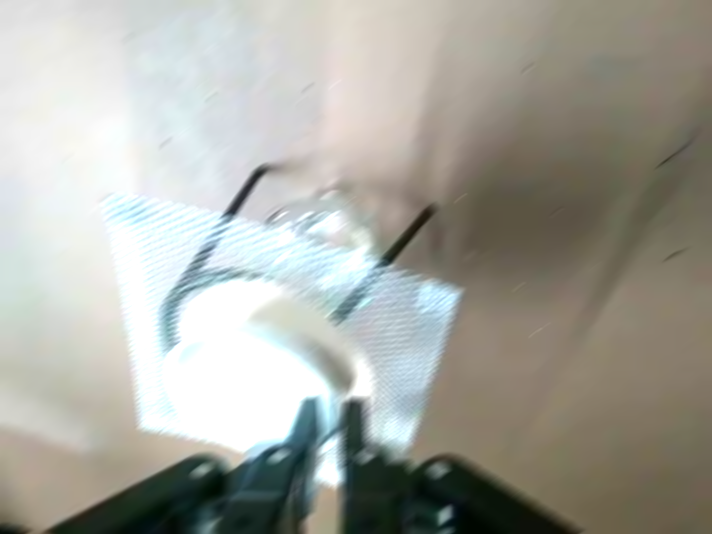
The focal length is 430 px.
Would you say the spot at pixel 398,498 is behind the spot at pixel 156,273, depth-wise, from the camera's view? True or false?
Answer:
false
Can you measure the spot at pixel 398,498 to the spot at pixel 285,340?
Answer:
about 7.5 centimeters
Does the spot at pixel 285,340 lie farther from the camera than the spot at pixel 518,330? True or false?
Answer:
false
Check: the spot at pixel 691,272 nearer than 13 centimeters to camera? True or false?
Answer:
false
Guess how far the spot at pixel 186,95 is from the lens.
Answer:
about 26.4 centimeters
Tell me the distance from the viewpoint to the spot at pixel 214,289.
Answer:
about 16.3 centimeters
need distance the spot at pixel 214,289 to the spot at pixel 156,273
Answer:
about 2.4 centimeters
